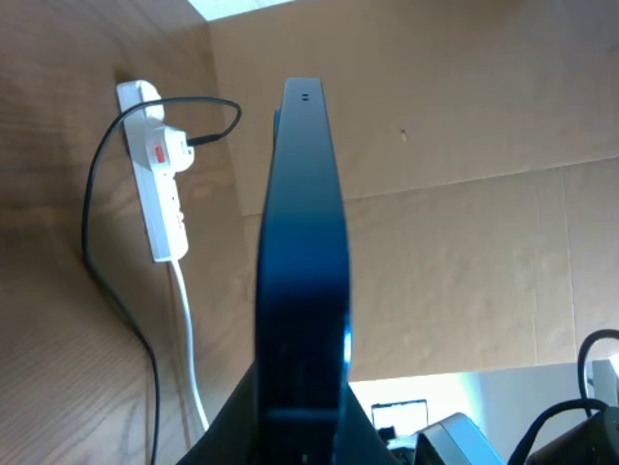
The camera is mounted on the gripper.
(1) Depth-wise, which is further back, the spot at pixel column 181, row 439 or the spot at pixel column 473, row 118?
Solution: The spot at pixel column 473, row 118.
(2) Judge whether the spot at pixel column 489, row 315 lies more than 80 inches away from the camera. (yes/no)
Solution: No.
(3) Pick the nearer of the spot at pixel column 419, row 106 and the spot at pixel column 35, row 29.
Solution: The spot at pixel column 35, row 29.
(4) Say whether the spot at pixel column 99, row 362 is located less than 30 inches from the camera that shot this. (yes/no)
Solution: Yes.
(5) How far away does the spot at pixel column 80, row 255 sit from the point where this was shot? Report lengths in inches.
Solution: 14.2 inches.
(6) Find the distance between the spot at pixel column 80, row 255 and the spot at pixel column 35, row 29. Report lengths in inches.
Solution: 7.7 inches.
